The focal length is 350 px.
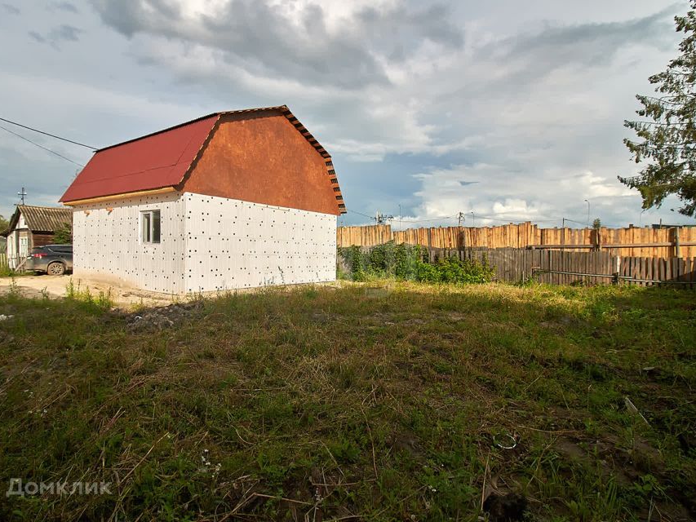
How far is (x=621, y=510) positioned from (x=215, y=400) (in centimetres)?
346

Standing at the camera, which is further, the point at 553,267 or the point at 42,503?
the point at 553,267

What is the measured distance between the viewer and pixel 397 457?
2.85 m

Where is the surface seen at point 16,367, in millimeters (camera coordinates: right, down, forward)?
(-4272, 1372, 4357)

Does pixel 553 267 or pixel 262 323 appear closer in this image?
pixel 262 323

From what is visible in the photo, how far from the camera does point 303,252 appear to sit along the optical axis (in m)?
15.8

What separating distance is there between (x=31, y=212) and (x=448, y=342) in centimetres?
3376

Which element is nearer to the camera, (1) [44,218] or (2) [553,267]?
(2) [553,267]

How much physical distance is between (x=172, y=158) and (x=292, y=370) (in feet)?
34.6

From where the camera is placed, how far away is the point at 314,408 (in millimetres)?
3552

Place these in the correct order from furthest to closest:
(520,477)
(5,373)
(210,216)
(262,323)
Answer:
(210,216)
(262,323)
(5,373)
(520,477)

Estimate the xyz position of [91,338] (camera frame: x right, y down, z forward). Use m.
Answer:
(-4.12, 1.24, 5.48)

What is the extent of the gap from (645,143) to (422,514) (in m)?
16.1

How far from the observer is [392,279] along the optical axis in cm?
1575

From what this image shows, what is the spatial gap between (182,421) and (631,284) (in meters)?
15.5

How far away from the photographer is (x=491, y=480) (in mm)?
2646

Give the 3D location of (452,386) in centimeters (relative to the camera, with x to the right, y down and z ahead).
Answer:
(124, 149, 423)

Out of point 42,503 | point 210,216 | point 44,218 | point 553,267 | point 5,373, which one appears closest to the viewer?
point 42,503

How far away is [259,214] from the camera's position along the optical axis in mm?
13600

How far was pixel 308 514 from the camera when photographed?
7.55 feet

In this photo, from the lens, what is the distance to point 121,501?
7.47 feet

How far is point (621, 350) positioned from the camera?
5.74m

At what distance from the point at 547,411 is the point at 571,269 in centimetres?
1217
